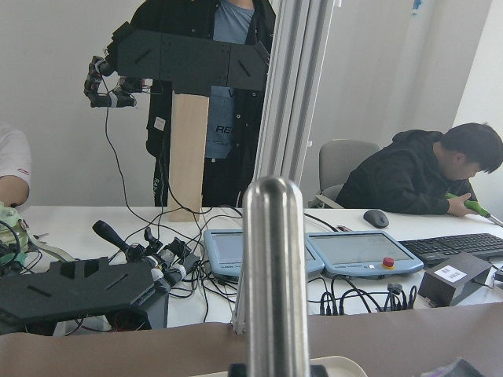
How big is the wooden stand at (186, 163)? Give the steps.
True span: about 39.0 cm
Endpoints: (182, 221), (191, 95)
Span in pixels = sqrt((191 - 182)^2 + (221 - 95)^2) = 126 px
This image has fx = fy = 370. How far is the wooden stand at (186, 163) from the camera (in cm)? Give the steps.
Depth = focal length * true span / span in pixels = 370 * 39.0 / 126 = 114.5 cm
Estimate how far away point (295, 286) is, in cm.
10.2
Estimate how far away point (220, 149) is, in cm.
147.6
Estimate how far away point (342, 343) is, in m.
0.60
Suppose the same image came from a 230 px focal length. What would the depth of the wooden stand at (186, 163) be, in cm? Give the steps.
Depth = focal length * true span / span in pixels = 230 * 39.0 / 126 = 71.2 cm
